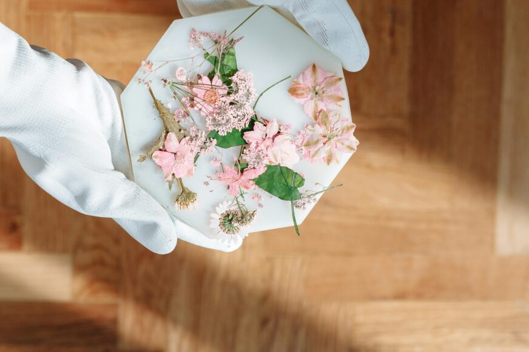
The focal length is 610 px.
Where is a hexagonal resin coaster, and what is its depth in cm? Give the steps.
Position in the image: (227, 101)
Opposite edges: (153, 196), (321, 47)
Size in the image = sqrt((321 - 153)**2 + (196 - 47)**2) = 225 px
Physical size ~ 13.6 cm
Depth = focal length * physical size / size in the image = 610 * 13.6 / 225 = 36.9 cm
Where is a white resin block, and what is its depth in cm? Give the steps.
Position in the image: (267, 68)
Opposite edges: (166, 209), (289, 21)
Size in the image = sqrt((289 - 166)**2 + (209 - 21)**2) = 225 px
Physical size ~ 13.7 cm
Depth = focal length * physical size / size in the image = 610 * 13.7 / 225 = 37.1 cm
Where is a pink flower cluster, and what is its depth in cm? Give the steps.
Position in the image: (324, 117)
Opposite edges: (312, 65), (331, 163)
Size in the image = sqrt((331 - 312)**2 + (163 - 65)**2) = 100 px
Physical size ~ 6.0 cm
Depth = focal length * physical size / size in the image = 610 * 6.0 / 100 = 36.6 cm
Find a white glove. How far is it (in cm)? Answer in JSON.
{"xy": [66, 135], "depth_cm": 33.5}
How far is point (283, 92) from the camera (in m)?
0.369
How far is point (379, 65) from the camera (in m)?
0.535
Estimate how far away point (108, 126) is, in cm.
37.1
